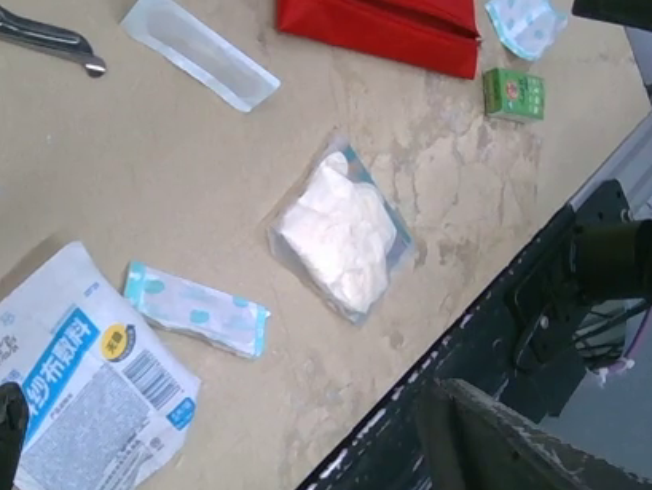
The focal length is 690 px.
<question>How far is point [134, 229] located from point [201, 428] in centimetres?</question>
<answer>11.2 centimeters</answer>
<question>Please compare point [75, 254] and point [201, 428] and say which is nearer to the camera.</question>
<answer>Point [75, 254]</answer>
<question>Point [75, 254] is how far from point [82, 198] in centimetres?</question>
<answer>3.5 centimeters</answer>
<question>Identify whichever of point [91, 221] and point [270, 94] lies farther from the camera.</question>
<answer>Point [270, 94]</answer>
